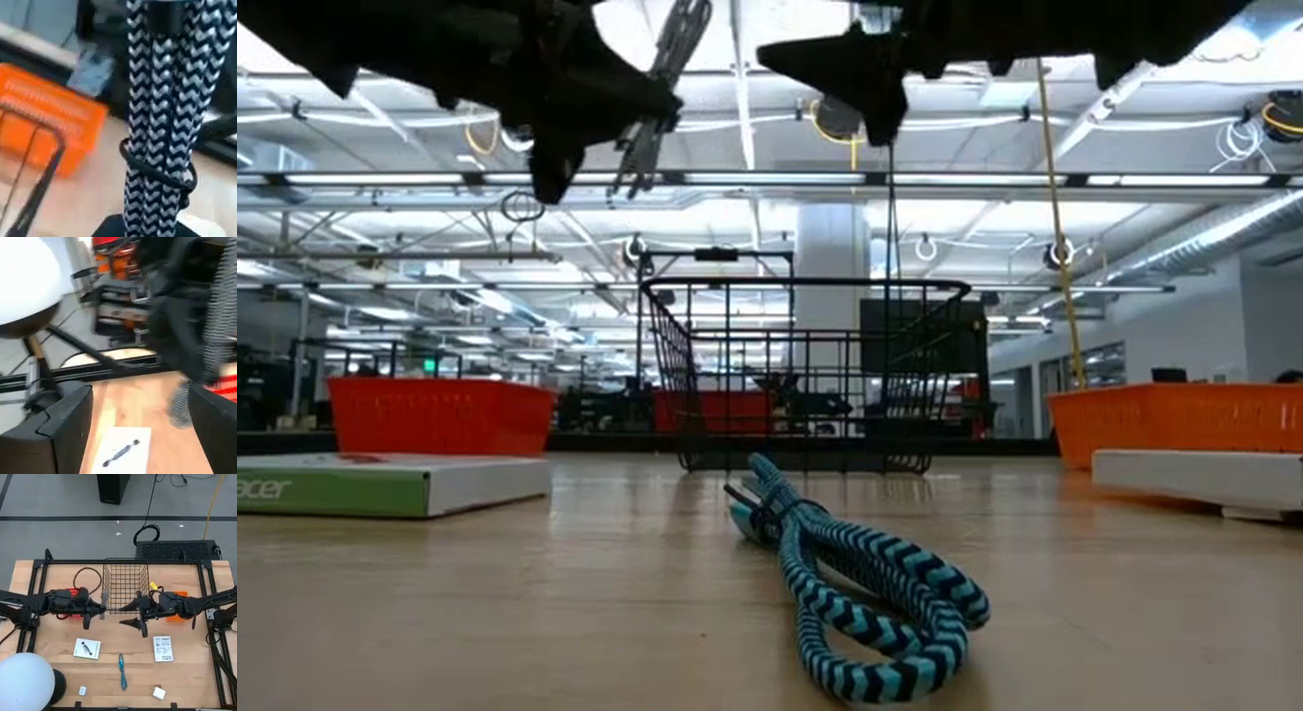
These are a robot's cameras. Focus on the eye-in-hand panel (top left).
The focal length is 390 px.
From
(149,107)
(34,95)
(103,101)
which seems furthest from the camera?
(103,101)

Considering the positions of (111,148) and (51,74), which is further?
(51,74)

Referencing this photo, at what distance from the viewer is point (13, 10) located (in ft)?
10.604

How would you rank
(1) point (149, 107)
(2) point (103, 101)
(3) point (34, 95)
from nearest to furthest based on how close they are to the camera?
(1) point (149, 107)
(3) point (34, 95)
(2) point (103, 101)

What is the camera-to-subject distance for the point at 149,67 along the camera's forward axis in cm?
7.4

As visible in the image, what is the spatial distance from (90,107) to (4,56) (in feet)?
0.645

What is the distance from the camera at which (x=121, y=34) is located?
0.714ft

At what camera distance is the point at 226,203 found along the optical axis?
556mm

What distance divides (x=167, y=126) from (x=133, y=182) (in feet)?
0.044

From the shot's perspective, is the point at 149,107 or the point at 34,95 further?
the point at 34,95

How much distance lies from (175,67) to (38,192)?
0.195 m

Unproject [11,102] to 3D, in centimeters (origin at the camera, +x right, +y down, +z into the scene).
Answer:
(-14.3, -2.0, 52.2)

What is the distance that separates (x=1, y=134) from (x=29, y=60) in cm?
24.4

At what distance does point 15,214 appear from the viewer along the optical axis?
384 mm

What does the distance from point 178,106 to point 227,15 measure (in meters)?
0.017

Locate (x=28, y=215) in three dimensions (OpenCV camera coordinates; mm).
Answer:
(-54, 58, 228)

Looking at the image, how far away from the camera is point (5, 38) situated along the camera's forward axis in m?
0.691

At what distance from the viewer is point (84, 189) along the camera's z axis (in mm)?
459

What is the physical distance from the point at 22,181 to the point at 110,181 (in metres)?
0.115

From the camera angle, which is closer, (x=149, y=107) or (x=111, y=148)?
(x=149, y=107)

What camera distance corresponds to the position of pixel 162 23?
0.226 ft

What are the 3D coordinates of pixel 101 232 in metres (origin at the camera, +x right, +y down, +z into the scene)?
(-0.004, 0.027, 0.091)

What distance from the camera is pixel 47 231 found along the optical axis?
0.381 m
